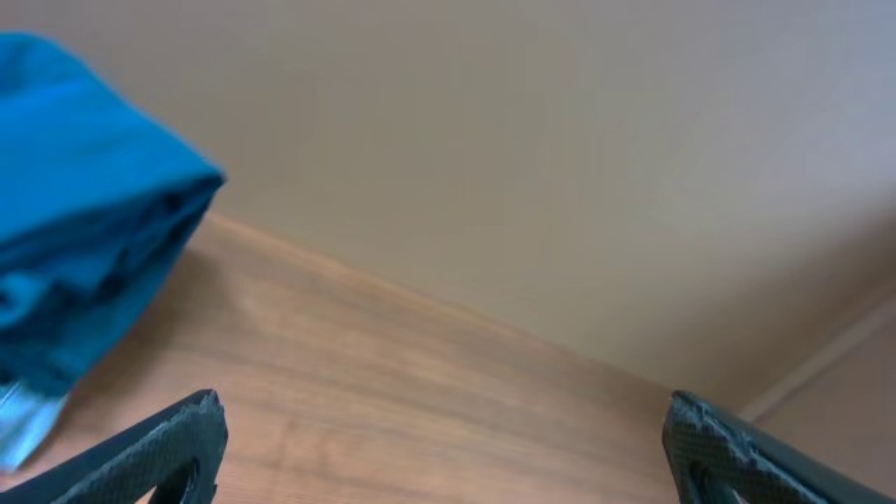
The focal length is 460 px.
Question: Compute the depth of the blue fabric at (107,186) in camera coordinates.
Answer: It's about 29.8cm away.

Question: Side offset from my fingertips to the blue fabric at (107,186)?
Answer: 22.7cm left, approximately.

